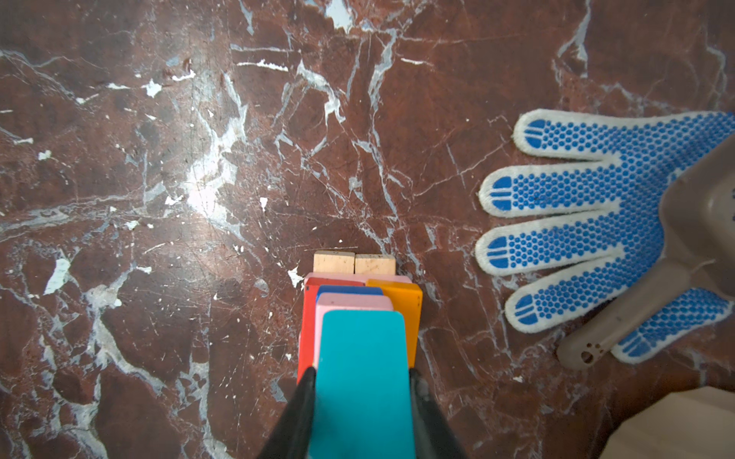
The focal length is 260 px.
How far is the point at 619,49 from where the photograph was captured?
0.161 metres

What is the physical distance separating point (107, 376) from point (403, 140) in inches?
9.85

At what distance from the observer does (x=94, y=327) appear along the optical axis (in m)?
0.175

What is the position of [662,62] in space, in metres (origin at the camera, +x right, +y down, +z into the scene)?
(0.189, -0.098, 0.161)

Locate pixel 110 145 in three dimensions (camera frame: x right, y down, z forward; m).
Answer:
(-0.158, -0.052, 0.166)

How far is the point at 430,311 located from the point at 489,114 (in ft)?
0.411

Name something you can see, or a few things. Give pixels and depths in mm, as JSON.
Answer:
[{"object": "wedge", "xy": [362, 341], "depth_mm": 91}]

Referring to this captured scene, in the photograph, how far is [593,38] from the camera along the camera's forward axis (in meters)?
0.160

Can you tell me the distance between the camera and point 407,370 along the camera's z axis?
8.7cm

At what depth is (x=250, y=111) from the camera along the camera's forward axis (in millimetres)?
164

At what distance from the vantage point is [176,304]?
174 millimetres

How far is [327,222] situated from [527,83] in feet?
0.493

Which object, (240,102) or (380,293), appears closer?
(380,293)

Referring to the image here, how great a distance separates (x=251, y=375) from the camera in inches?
7.02

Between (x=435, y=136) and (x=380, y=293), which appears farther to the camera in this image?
(x=435, y=136)

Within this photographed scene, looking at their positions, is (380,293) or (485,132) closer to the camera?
(380,293)

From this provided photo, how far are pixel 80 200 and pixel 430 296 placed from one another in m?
0.237

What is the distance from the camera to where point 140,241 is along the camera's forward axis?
0.171 metres
